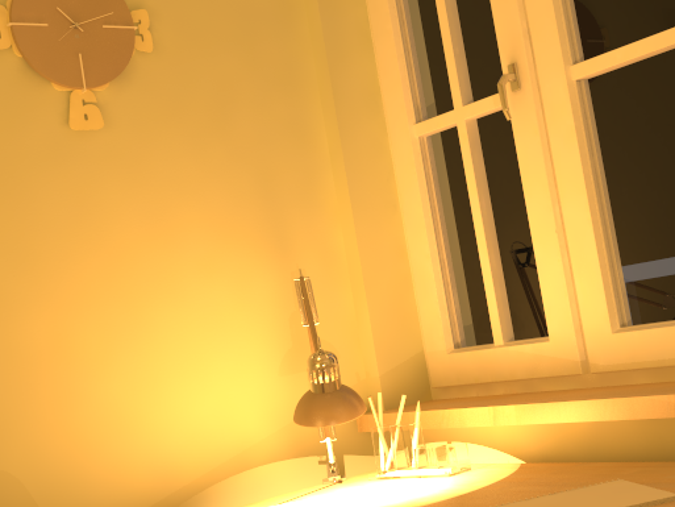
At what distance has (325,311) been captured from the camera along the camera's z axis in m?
2.77

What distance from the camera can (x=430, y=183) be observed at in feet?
9.11

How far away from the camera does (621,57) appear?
2.24 m

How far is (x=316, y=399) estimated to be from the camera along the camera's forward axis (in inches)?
85.6

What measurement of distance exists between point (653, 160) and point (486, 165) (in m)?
0.48

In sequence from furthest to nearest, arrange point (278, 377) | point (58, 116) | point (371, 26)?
point (371, 26), point (278, 377), point (58, 116)

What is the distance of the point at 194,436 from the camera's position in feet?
8.30

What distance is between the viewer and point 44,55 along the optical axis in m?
2.44

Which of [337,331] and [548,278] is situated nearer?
[548,278]

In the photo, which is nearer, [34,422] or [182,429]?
[34,422]

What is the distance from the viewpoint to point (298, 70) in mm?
2823

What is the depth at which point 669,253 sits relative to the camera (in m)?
2.22

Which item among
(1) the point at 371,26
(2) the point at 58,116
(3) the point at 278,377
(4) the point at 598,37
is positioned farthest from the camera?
(1) the point at 371,26

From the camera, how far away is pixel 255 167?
8.91 feet

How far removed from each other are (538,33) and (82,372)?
1.17 m

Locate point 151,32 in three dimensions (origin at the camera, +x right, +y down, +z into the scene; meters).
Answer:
(-0.41, -0.49, 2.61)

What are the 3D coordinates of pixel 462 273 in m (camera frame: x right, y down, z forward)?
(0.29, 0.05, 2.72)

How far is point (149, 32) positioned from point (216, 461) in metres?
0.95

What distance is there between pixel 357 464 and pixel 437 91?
895 mm

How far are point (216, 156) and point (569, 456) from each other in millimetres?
1030

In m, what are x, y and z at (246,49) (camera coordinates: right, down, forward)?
(-0.21, -0.48, 2.75)

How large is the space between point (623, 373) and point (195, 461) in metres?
0.92

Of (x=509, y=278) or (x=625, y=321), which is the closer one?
(x=625, y=321)
